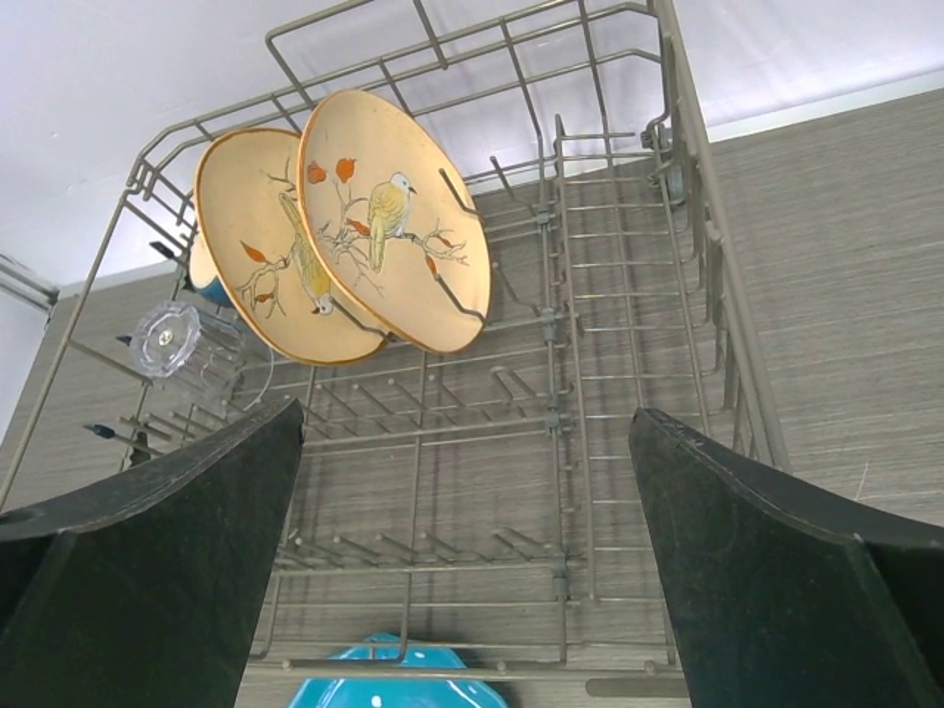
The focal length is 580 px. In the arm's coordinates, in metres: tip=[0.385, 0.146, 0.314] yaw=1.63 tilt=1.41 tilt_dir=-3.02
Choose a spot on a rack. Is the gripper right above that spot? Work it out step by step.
Rack: at (466, 515)
Spot straight below the gripper: (623, 585)
Error right in the picture ≈ -0.111 m
Error up in the picture ≈ 0.056 m
Picture right, in the arm's axes = (cos(yaw), sin(yaw)) = (cos(1.63), sin(1.63)) = (-0.059, 0.998)
Picture up, in the arm's axes = (-sin(yaw), cos(yaw)) = (-0.998, -0.059)
Move = error right · picture right + error up · picture up = -0.111 · (-0.059, 0.998) + 0.056 · (-0.998, -0.059) = (-0.049, -0.114) m
Goal = tip + move = (0.385, 0.146) + (-0.049, -0.114) = (0.336, 0.032) m
Distance to move = √((-0.049)² + (-0.114)²) = 0.124 m
Lined up (within 0.02 m)? 0.124 ≥ 0.02, so no
